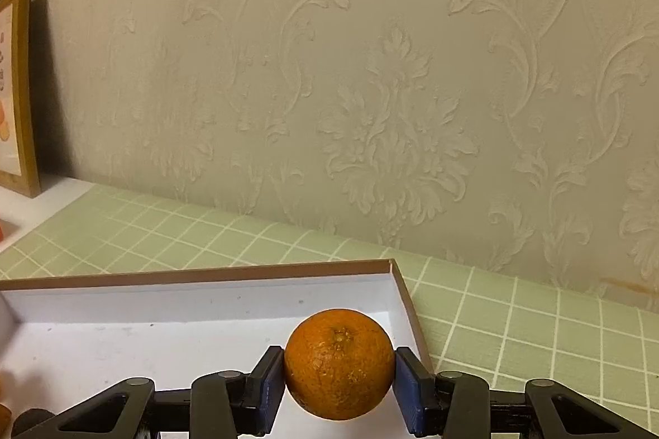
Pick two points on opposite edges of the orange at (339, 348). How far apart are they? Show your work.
Real span: about 3.6 cm
Endpoints: (339, 309), (339, 420)
Span in the image = 420 - 309 = 111 px
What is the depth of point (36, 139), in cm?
59.6
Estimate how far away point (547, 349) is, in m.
0.26
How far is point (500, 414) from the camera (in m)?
0.09
